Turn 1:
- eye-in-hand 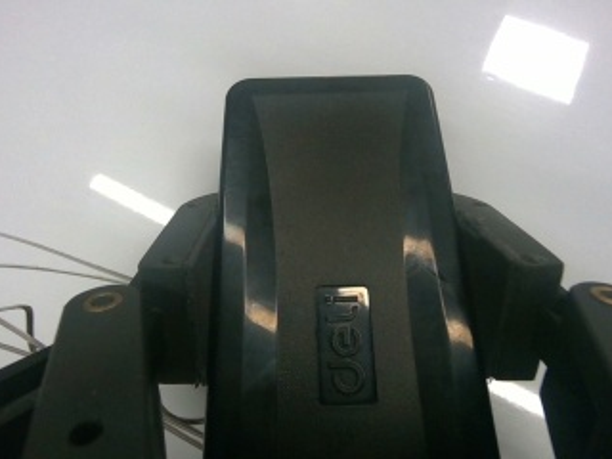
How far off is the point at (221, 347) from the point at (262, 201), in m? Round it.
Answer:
Roughly 0.03 m.
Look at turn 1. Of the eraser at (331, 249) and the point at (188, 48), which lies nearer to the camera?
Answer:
The eraser at (331, 249).
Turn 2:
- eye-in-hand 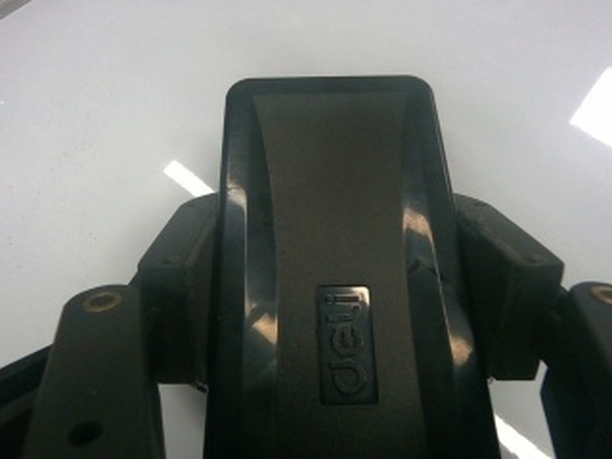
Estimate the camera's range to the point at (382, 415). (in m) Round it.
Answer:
Roughly 0.07 m.
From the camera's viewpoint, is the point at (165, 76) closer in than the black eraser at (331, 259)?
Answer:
No.
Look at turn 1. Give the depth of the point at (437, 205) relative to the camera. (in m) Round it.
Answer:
Roughly 0.08 m.
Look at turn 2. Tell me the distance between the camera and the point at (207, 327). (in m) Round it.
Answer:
Roughly 0.08 m.
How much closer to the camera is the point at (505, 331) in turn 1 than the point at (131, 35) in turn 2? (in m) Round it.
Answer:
0.07 m.
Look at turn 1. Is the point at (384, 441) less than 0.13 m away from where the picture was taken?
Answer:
Yes.
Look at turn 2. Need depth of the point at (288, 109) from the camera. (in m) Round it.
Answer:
Roughly 0.09 m.
